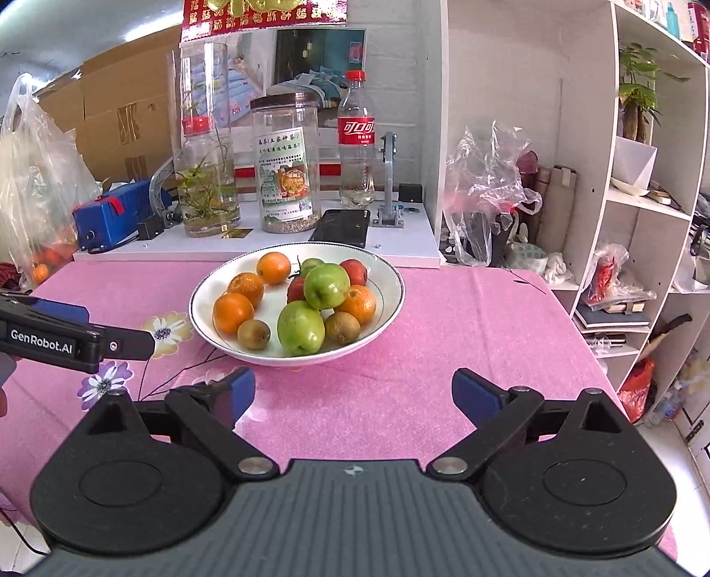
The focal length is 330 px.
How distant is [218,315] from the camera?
0.873ft

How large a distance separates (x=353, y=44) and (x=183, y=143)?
15.04 inches

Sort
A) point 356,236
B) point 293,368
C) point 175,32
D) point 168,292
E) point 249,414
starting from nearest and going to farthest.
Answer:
point 249,414
point 293,368
point 168,292
point 356,236
point 175,32

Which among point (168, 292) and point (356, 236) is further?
point (356, 236)

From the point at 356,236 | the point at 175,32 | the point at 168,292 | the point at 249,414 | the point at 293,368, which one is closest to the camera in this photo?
the point at 249,414

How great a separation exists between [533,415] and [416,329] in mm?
227

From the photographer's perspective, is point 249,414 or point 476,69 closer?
point 249,414

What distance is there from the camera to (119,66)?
0.51m

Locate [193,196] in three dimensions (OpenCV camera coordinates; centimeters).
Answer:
(-24.0, -13.7, 43.7)

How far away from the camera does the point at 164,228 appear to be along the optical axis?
0.51m

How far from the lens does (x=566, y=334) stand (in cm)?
28.1

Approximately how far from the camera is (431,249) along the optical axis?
0.41 m

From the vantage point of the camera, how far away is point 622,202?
457mm

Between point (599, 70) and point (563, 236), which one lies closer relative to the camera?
point (599, 70)

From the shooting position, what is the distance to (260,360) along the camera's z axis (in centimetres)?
21.8

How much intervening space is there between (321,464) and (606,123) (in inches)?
25.93

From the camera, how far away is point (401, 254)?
0.40 m

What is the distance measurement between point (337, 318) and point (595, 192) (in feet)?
1.80

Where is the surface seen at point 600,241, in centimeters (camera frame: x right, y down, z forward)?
(52.8, -10.2, 56.5)

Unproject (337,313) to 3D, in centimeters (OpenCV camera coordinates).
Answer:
(-1.4, 1.9, 26.0)

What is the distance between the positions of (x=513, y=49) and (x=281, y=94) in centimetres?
51.4

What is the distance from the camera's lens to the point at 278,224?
0.45 metres

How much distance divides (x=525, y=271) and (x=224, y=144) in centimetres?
45.5
